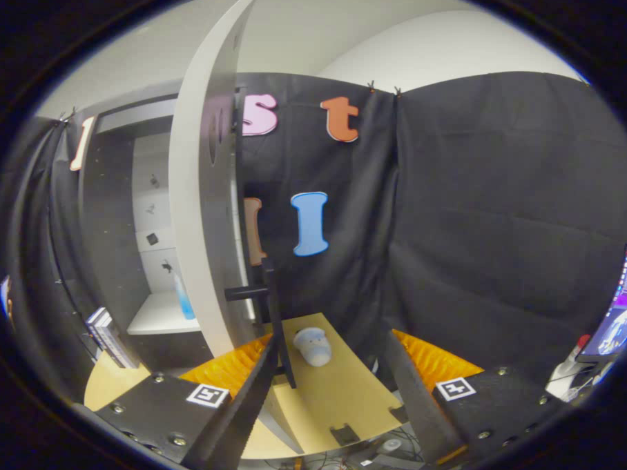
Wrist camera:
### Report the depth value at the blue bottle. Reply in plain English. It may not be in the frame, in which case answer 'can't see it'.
In this image, the depth of the blue bottle is roughly 47.2 cm.

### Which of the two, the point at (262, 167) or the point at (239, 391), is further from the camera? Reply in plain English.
Seen from the camera, of the point at (262, 167) and the point at (239, 391) the further one is the point at (262, 167).

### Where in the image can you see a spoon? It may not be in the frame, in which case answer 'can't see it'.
can't see it

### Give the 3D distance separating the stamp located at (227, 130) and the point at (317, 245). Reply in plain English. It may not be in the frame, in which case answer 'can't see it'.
can't see it

